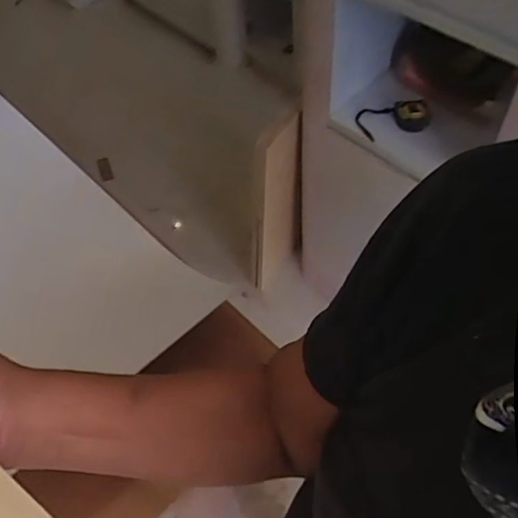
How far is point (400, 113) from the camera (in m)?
1.139
